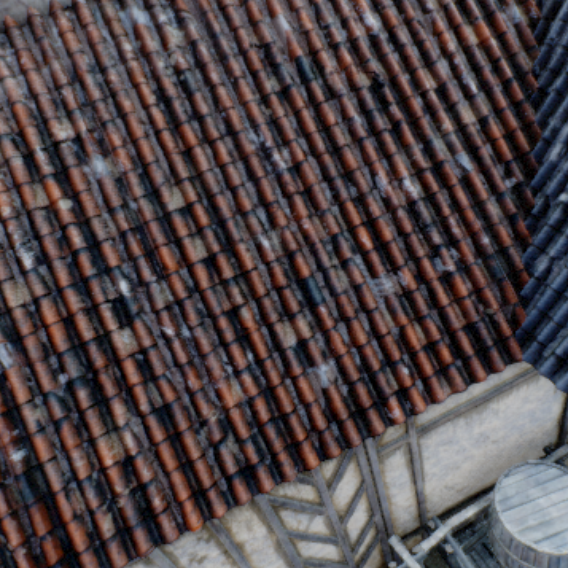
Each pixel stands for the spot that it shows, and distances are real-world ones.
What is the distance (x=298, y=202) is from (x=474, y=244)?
153 centimetres

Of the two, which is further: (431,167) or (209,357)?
(431,167)

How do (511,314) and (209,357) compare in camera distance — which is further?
(511,314)

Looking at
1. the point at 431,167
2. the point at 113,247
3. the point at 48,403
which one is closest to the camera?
the point at 48,403

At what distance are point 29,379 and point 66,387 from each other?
0.87 feet

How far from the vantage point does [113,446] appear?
3.75 m

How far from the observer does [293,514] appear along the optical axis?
4396mm

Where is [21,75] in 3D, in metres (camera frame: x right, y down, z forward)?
(-2.07, -1.66, 4.16)

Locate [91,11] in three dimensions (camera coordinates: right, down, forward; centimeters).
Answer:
(-156, -223, 425)

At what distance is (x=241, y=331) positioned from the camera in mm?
3951

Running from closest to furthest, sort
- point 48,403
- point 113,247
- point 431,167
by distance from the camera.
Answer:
point 48,403 → point 113,247 → point 431,167

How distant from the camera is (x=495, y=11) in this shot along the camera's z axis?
178 inches

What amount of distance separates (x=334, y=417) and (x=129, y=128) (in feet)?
9.13

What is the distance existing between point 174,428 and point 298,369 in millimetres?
1011

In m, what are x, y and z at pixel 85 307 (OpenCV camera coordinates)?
(-1.48, 0.18, 3.89)

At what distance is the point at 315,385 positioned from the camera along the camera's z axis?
3.93 m

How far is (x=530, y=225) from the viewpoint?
4.22m

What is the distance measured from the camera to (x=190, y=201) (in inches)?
159

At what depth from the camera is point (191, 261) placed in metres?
3.96

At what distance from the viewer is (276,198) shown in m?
4.12

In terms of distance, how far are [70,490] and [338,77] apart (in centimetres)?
385

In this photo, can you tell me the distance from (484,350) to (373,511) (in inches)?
77.2
